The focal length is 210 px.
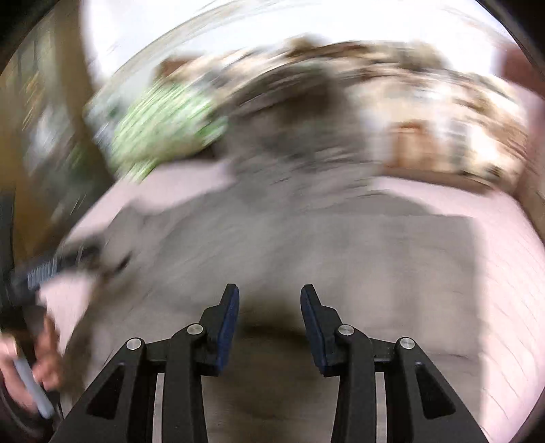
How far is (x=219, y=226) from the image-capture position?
12.94 inches

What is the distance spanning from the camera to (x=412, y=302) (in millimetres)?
156

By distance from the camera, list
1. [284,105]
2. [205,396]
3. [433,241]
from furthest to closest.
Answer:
[284,105], [433,241], [205,396]

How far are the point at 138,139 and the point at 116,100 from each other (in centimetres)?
50.2

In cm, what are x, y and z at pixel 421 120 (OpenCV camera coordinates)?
(32.0, -24.1, 30.5)

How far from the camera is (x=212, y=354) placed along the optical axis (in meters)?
0.06

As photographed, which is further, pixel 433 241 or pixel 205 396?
pixel 433 241

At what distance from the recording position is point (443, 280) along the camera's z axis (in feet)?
0.51

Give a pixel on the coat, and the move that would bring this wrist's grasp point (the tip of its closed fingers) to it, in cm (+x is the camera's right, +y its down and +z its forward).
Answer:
(273, 232), offset (0.4, -4.0, 16.2)

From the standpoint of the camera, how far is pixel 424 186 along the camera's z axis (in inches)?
14.18

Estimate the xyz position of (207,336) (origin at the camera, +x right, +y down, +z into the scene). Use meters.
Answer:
(-0.023, 0.038, 0.071)

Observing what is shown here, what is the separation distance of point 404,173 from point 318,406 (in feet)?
1.49

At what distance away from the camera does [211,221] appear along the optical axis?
341 millimetres

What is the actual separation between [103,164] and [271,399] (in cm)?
126.4

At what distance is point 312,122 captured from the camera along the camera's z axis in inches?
13.91

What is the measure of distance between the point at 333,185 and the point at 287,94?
19.0 cm

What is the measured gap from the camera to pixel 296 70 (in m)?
0.28

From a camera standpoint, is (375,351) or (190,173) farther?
(190,173)
